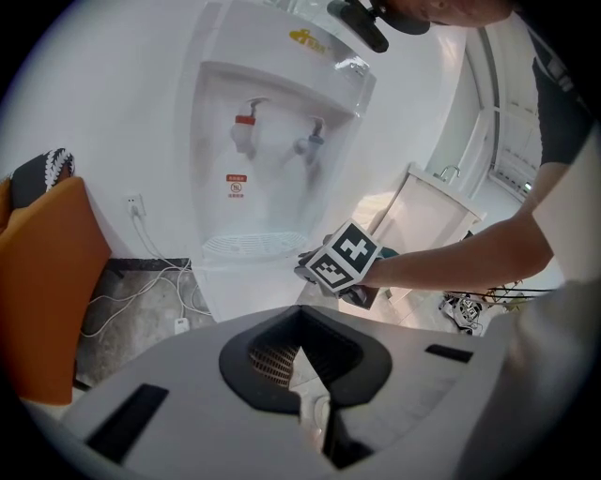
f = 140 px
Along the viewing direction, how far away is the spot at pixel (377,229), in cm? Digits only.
94.8
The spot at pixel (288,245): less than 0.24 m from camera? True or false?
False.
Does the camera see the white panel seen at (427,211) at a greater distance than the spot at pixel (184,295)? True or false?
True.
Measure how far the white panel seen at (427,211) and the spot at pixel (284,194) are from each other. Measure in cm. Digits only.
86.7
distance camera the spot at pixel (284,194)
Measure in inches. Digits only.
11.1
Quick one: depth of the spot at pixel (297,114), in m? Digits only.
0.187
